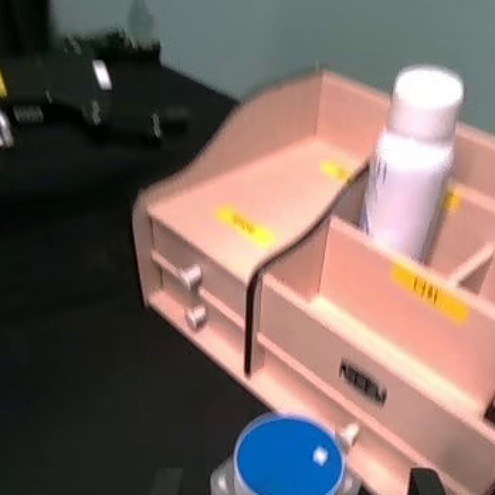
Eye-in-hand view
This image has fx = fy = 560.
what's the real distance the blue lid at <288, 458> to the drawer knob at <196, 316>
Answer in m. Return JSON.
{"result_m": 0.144}

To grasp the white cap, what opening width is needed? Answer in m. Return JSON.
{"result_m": 0.032}

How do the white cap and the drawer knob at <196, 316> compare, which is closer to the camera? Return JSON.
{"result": "white cap"}

